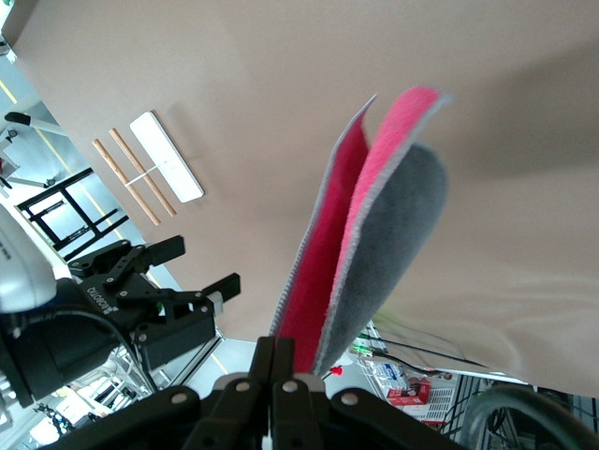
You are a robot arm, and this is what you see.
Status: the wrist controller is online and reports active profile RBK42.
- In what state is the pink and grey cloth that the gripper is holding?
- Folded over
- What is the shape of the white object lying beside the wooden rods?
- Rectangular with rounded corners
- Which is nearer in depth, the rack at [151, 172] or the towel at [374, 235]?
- Looks like the towel.
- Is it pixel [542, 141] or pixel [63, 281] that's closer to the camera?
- The closer one is pixel [63, 281].
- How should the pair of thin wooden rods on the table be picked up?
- Grasp them gently around the middle
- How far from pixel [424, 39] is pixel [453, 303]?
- I'd say 20.3 inches.
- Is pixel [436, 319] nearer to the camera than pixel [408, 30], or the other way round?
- Pretty sure it's pixel [408, 30].
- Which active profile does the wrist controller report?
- The wrist controller reports active profile RBK42.
